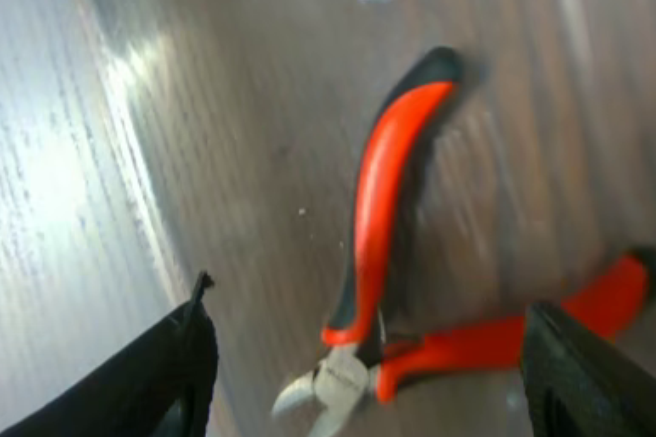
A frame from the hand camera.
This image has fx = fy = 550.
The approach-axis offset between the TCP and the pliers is 3.8 centimetres.
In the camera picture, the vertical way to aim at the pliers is down.
